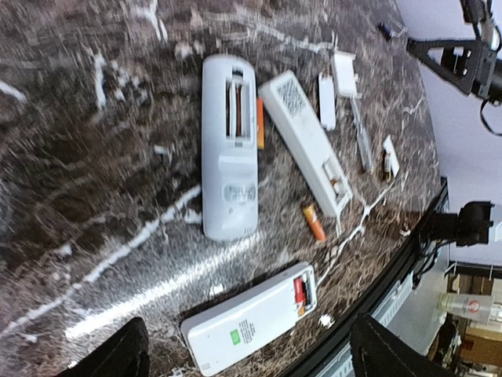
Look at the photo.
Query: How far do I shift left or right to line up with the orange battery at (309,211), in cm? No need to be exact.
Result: 6cm right
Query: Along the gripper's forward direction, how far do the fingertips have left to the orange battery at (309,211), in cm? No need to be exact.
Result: approximately 16cm
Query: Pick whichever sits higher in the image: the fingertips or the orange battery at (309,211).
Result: the orange battery at (309,211)
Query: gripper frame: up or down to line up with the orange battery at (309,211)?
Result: down
